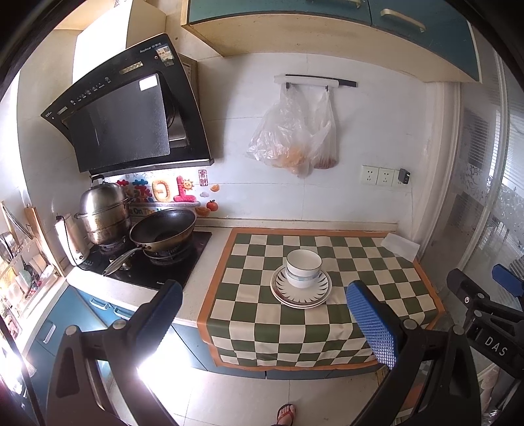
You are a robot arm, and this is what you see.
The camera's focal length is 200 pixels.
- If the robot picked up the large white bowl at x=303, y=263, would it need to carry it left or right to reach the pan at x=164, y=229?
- left
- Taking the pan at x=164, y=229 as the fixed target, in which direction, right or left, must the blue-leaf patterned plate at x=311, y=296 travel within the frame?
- left
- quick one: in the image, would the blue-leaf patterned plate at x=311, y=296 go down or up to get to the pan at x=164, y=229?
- up
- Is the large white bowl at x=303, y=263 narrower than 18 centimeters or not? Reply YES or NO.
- YES
